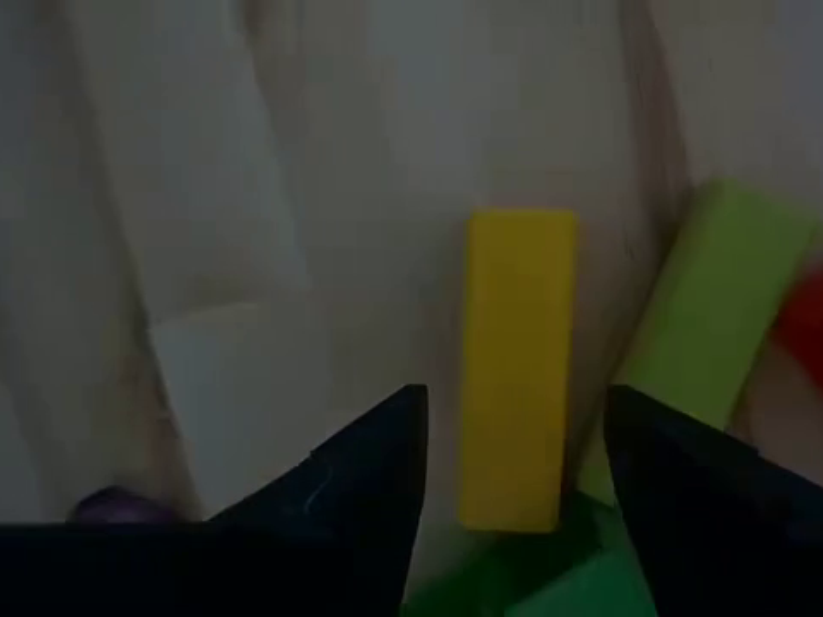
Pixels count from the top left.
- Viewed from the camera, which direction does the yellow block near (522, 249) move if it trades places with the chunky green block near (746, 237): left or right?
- Right
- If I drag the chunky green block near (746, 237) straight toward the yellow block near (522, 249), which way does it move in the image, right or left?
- Left
